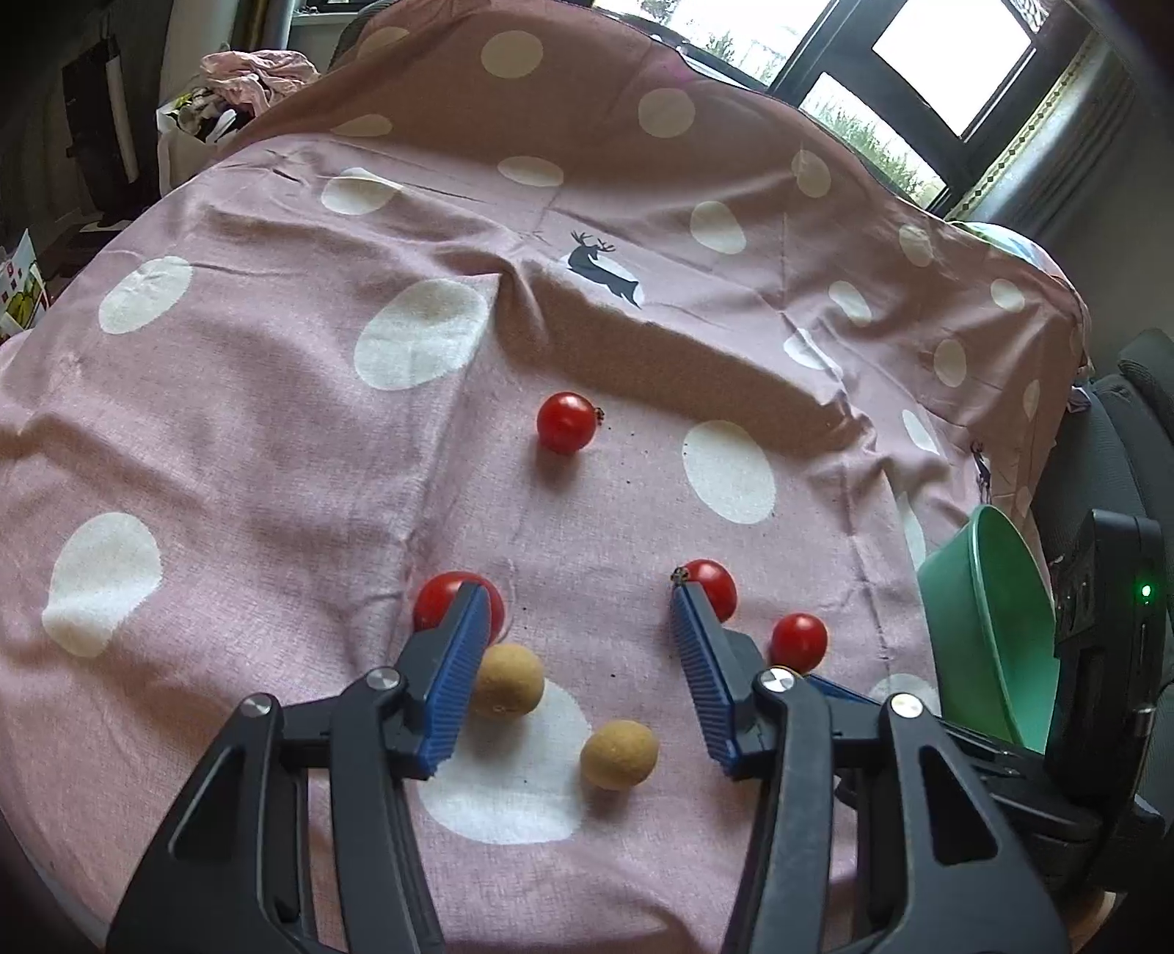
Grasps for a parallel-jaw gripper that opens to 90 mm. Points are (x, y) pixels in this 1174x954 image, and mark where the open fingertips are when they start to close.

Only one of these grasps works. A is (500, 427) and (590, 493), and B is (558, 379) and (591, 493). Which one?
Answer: B

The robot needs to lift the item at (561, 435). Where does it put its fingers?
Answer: [[517, 405], [606, 459]]

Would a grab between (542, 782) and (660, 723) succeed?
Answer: Yes

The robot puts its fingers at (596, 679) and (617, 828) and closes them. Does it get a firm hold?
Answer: Yes

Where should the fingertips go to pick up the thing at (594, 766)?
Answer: [[597, 816], [612, 693]]

